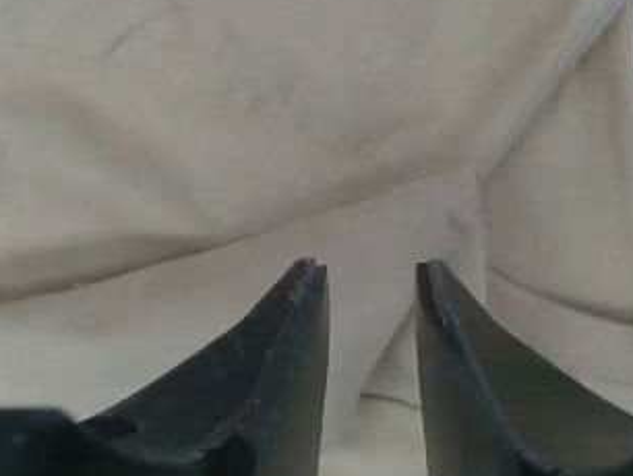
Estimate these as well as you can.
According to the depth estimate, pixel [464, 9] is 0.210 meters from the camera.
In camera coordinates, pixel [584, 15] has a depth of 0.206 meters.
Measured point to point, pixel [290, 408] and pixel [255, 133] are 0.134 meters apart.
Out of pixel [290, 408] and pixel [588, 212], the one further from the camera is pixel [588, 212].
